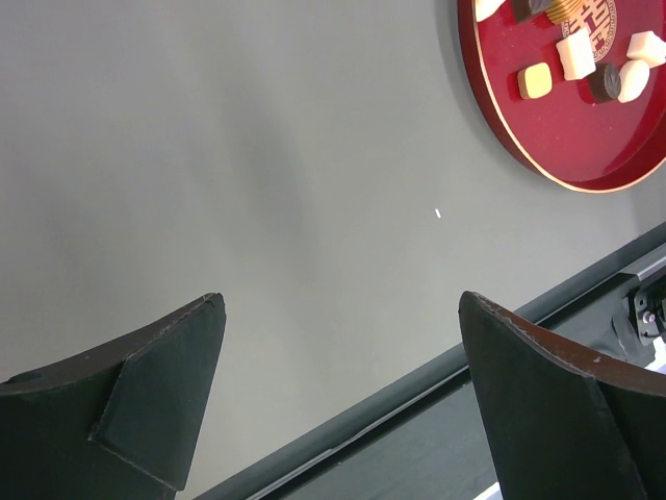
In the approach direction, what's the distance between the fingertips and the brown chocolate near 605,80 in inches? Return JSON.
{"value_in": 10.5}

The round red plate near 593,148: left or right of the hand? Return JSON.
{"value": "right"}

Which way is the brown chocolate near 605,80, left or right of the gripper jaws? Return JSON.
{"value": "right"}

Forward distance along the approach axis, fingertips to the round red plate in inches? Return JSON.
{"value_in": 9.6}

